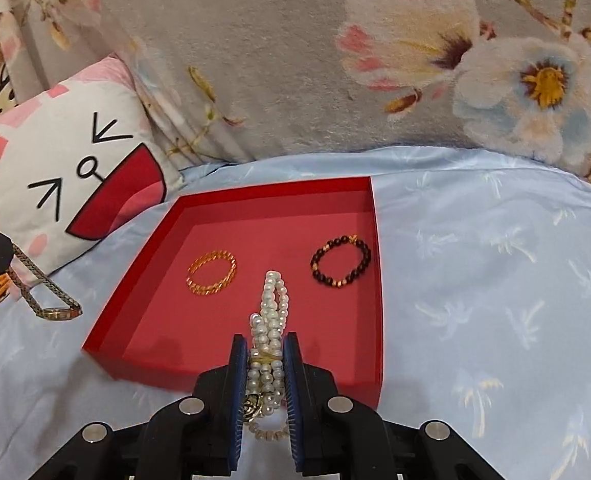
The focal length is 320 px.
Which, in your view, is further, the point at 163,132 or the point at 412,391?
the point at 163,132

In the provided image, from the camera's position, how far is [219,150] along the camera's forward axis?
0.532 metres

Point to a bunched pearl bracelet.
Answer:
(270,326)

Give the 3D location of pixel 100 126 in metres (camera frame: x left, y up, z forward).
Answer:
(0.306, 0.191, 0.416)

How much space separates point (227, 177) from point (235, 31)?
0.228m

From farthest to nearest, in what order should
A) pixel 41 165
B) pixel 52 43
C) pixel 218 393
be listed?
pixel 52 43
pixel 41 165
pixel 218 393

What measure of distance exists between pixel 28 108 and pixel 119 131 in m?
0.196

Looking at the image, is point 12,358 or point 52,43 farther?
point 52,43

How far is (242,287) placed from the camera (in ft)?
1.027

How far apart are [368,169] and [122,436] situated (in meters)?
0.400

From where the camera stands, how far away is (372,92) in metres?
0.373

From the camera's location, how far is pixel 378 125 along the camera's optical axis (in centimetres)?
41.0

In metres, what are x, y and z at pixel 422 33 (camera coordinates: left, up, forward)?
(-0.150, 0.237, 0.285)

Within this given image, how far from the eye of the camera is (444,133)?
1.242 feet

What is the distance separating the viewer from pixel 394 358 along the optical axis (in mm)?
225

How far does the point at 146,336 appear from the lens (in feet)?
0.917

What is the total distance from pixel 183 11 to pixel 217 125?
0.668 feet

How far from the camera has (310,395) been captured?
0.083 metres
